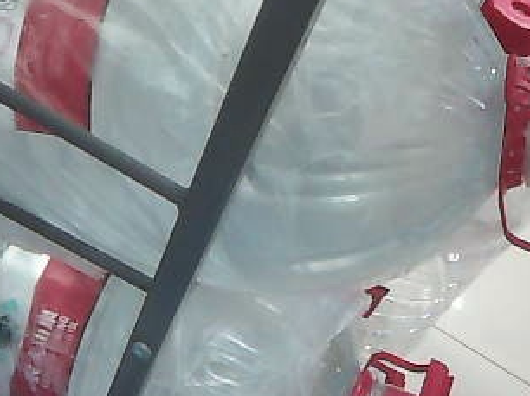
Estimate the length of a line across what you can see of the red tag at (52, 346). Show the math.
Real span ≈ 4.9 cm
Endpoints: (22, 338), (77, 354)
Span in pixels = √((77 − 22)² + (354 − 338)²) = 57 px
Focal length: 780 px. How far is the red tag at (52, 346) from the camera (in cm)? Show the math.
Depth = focal length × real span ÷ span in pixels = 780 × 4.9 ÷ 57 = 67.1 cm
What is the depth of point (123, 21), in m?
0.441
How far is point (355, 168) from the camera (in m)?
0.412
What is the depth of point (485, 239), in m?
0.466
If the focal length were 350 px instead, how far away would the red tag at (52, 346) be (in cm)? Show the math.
Depth = focal length × real span ÷ span in pixels = 350 × 4.9 ÷ 57 = 30.1 cm
